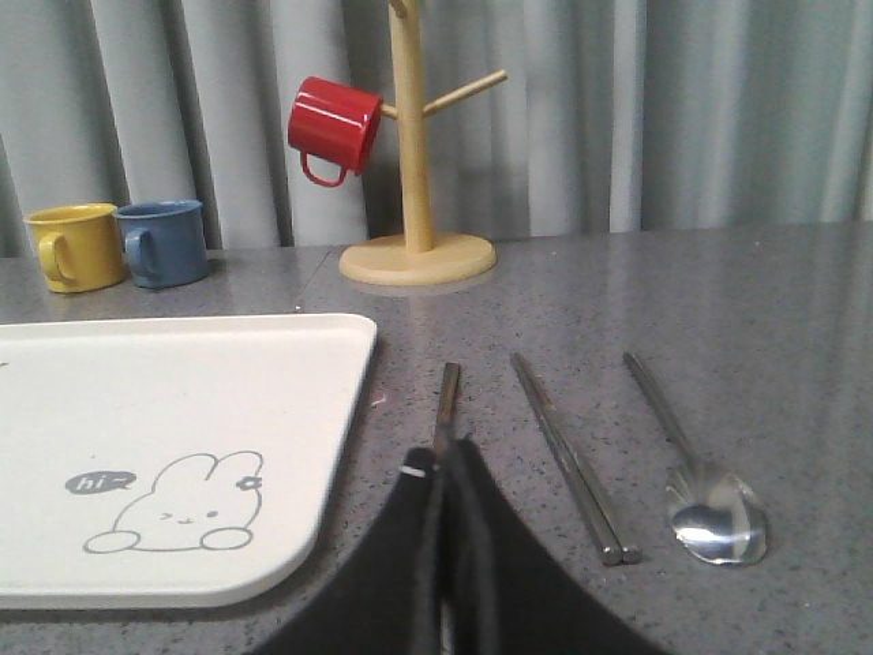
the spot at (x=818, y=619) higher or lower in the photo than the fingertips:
lower
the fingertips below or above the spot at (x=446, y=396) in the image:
below
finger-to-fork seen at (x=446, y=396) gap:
259mm
